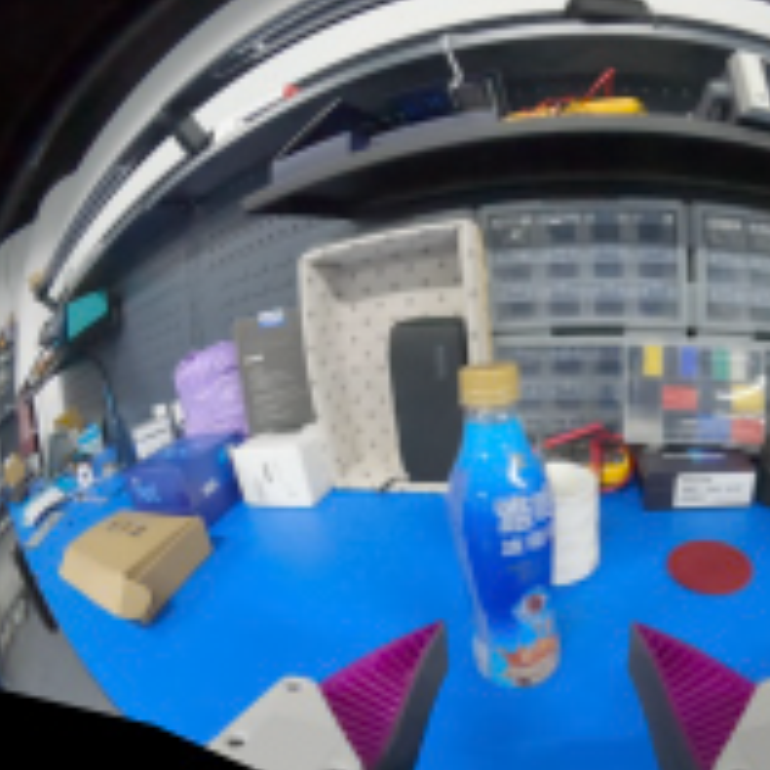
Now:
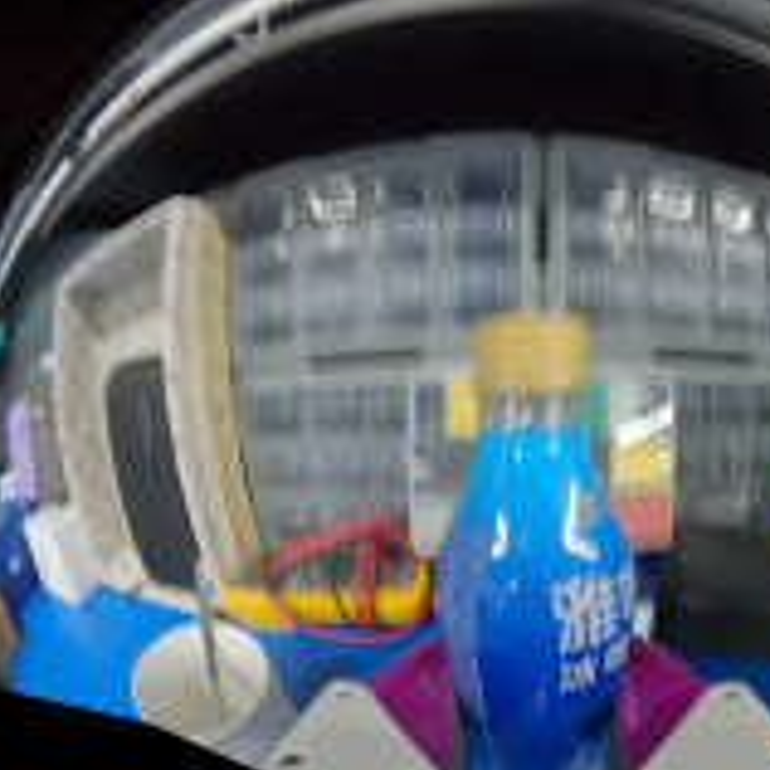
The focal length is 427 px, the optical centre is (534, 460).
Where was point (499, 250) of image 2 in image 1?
[665, 269]
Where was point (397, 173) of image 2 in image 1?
[600, 217]
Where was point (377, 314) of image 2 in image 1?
[594, 302]
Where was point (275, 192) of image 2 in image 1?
[516, 219]
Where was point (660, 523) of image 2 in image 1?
[756, 435]
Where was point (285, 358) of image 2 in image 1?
[530, 325]
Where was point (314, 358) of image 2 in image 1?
[553, 326]
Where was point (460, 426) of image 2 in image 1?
[651, 371]
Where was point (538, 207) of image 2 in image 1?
[687, 244]
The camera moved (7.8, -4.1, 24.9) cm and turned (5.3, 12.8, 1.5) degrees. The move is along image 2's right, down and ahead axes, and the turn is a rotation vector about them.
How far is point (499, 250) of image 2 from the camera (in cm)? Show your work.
In image 1: (665, 269)
Lens distortion: too large to triangulate
Depth ~ 30.1 cm
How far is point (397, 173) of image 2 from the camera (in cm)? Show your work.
In image 1: (600, 217)
Lens distortion: too large to triangulate
Depth ~ 26.9 cm
